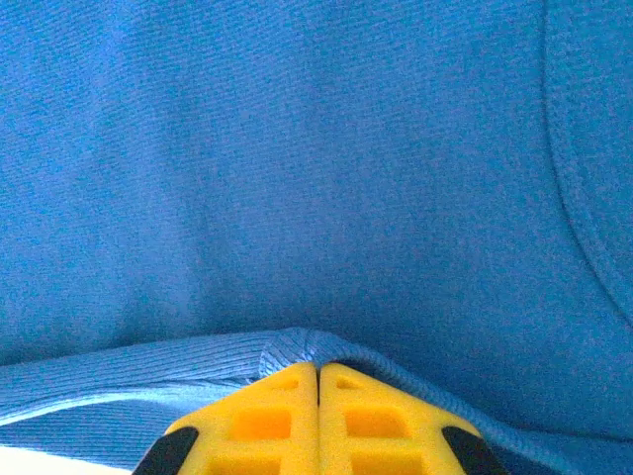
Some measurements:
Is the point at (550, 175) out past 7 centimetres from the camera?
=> Yes
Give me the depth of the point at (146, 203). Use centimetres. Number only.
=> 13.2
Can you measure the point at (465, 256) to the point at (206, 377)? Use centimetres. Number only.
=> 8.2
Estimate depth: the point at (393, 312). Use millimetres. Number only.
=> 114
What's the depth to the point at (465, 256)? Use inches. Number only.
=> 4.2
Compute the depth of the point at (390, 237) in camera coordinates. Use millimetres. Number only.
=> 112
